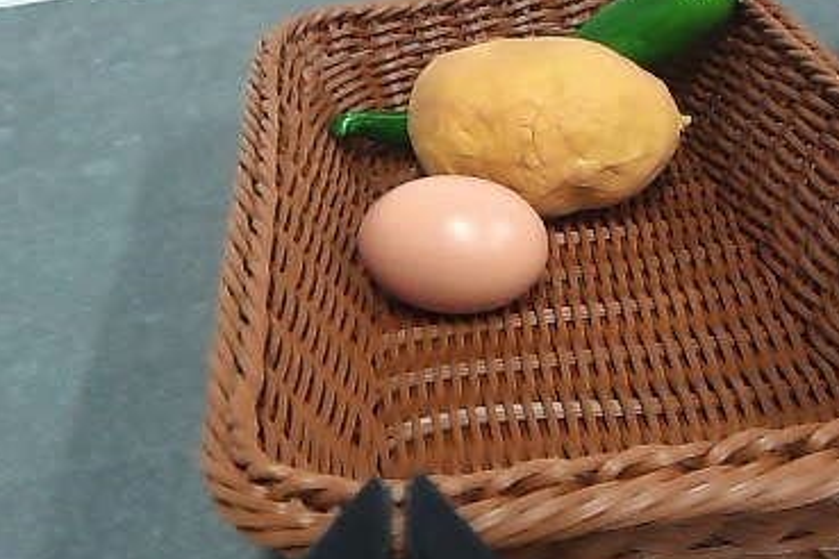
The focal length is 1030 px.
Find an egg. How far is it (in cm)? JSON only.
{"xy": [451, 244], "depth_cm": 30.7}
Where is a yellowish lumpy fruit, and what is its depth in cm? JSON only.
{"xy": [542, 121], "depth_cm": 33.4}
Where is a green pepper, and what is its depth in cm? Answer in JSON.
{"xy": [655, 7], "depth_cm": 38.3}
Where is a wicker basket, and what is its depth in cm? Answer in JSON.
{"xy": [633, 498], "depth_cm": 19.4}
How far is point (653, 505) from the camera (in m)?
0.194
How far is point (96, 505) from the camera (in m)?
0.293
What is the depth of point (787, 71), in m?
0.345
